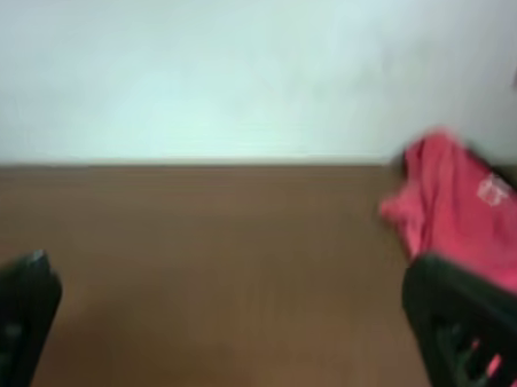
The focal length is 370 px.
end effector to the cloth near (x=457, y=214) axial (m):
0.316
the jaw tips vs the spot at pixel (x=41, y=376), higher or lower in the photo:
higher
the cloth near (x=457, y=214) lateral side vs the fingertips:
right
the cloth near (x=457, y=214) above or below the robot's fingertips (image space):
above
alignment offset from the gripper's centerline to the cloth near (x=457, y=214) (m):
right: 0.269, down: 0.151
